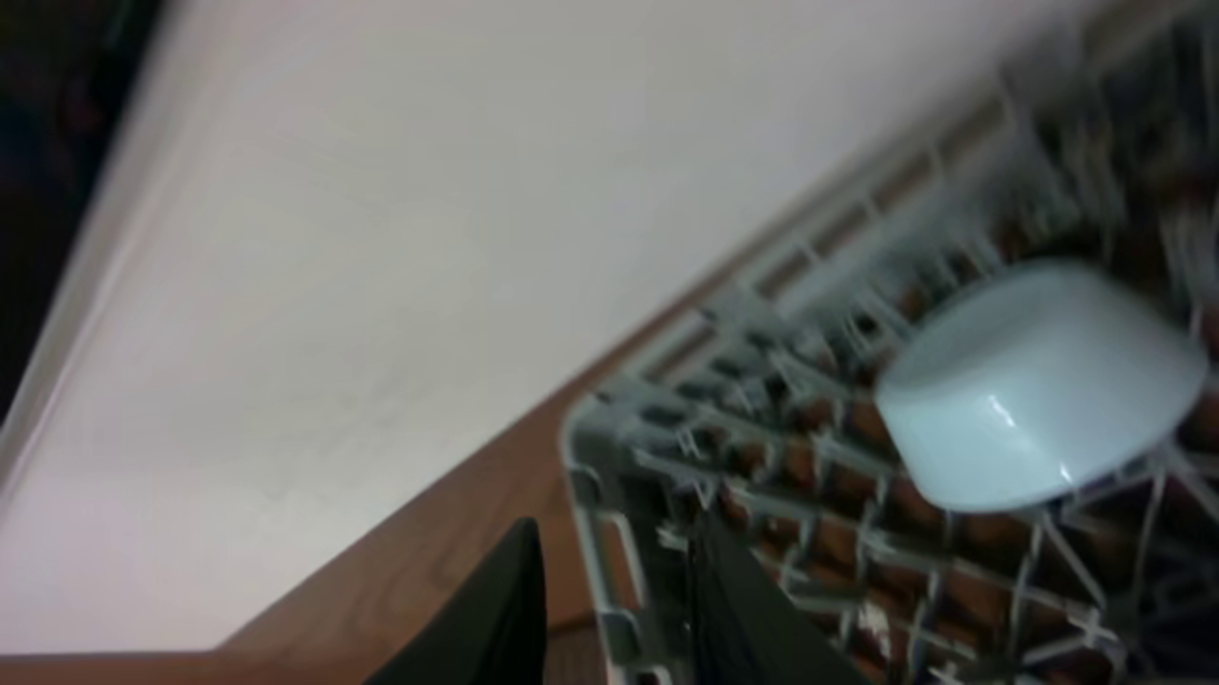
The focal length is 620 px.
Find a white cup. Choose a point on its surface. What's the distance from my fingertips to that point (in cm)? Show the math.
Where the fingertips would meet: pixel (602, 566), depth ≈ 9.5 cm
White cup: pixel (1042, 381), depth ≈ 24.0 cm
Forward = object depth - fingertip depth = 24.0 - 9.5 = 14.5 cm
Right of the fingertips ≈ 17.2 cm
Down from the fingertips ≈ -1.8 cm
Distance = sqrt(forward^2 + right^2 + down^2) = sqrt(14.5^2 + 17.2^2 + (-1.8)^2) = 22.6 cm
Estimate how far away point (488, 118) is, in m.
0.365
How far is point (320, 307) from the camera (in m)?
0.464
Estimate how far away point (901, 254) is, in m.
0.357
